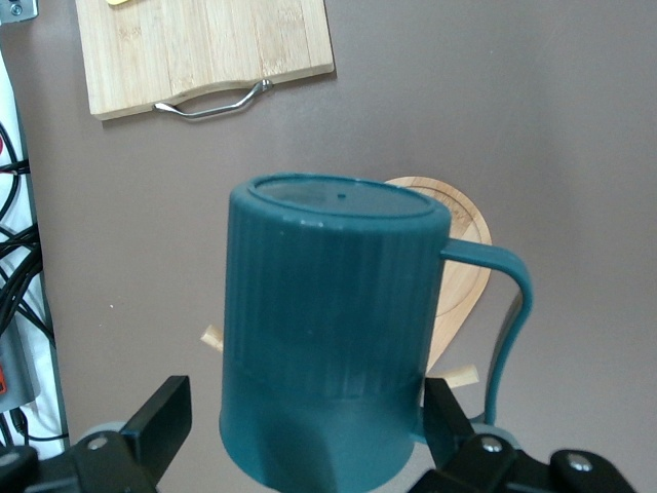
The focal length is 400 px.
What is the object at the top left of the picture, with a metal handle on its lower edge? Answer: It is a light wooden board, like a cutting board.
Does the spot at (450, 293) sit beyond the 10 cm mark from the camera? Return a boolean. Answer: true
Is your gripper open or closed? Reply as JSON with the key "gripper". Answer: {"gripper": "open"}
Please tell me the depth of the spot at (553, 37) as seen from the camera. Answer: I'd say 35.8 cm.
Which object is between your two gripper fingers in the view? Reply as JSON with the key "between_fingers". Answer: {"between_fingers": "teal mug"}
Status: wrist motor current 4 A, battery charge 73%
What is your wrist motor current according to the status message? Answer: My wrist motor current is 4 A.
